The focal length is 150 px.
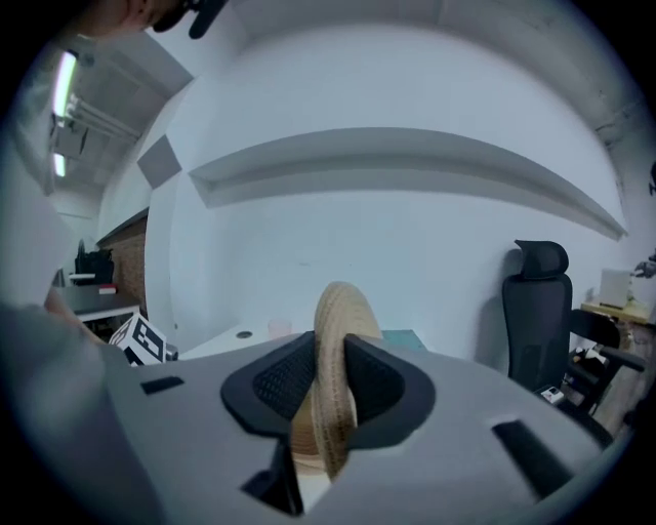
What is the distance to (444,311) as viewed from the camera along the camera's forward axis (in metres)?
0.508

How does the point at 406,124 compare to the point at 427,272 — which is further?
the point at 427,272

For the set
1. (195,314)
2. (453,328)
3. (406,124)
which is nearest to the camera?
(406,124)

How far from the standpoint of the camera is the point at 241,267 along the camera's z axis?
2.140 feet

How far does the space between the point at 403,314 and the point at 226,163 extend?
0.986 metres

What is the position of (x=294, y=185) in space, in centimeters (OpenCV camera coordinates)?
(-14.7, -30.9, 61.6)

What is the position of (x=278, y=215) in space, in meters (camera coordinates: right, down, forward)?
(-0.216, -0.177, 0.625)

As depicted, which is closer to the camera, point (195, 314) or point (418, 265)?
point (418, 265)

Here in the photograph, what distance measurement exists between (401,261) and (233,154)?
797mm

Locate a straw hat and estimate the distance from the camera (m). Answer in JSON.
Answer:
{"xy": [337, 339], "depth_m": 0.100}

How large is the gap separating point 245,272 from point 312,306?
1.116ft

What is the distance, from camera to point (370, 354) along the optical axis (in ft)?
0.248

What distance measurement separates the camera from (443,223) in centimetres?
51.5

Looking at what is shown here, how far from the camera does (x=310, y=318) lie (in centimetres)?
59.4

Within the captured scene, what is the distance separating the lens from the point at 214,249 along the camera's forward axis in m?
0.685

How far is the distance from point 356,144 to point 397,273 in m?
0.508

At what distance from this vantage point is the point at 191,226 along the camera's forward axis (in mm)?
615

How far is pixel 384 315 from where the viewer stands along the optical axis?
0.548m
